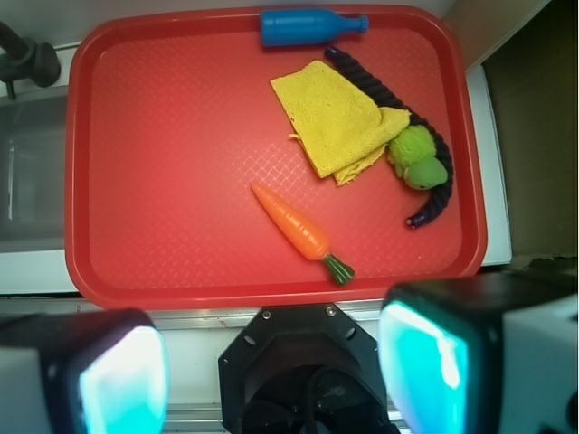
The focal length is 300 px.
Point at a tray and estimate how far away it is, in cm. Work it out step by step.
Position in the image: (171, 171)
Edge pixels: (264, 49), (280, 304)
Size in the image = √((280 − 264)² + (304 − 49)²) = 256 px
Real size ≈ 24.5 cm
Distance from the camera = focal length × real size ÷ size in the image = 300 × 24.5 ÷ 256 = 28.7 cm
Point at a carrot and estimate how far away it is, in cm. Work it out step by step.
Position in the image: (294, 225)
Edge pixels: (251, 183), (349, 281)
Size in the image = √((349 − 251)² + (281 − 183)²) = 139 px
Real size ≈ 12.4 cm
Distance from the camera = focal length × real size ÷ size in the image = 300 × 12.4 ÷ 139 = 26.8 cm
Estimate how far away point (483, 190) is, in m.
0.292
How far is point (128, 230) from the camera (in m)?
0.275
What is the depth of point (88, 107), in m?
0.282
